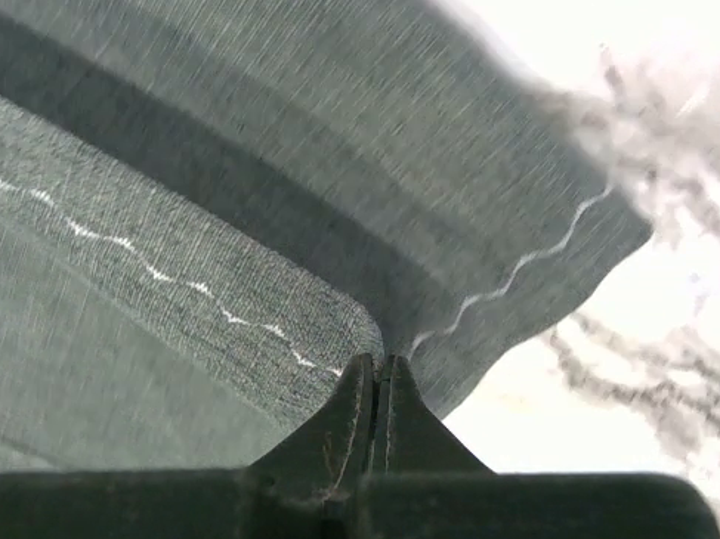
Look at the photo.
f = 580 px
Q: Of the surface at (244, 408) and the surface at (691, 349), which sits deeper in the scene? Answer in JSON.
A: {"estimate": "surface at (244, 408)"}
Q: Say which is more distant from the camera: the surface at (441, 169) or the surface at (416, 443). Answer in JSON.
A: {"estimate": "surface at (441, 169)"}
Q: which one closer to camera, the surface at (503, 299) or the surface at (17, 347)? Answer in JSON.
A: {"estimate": "surface at (503, 299)"}
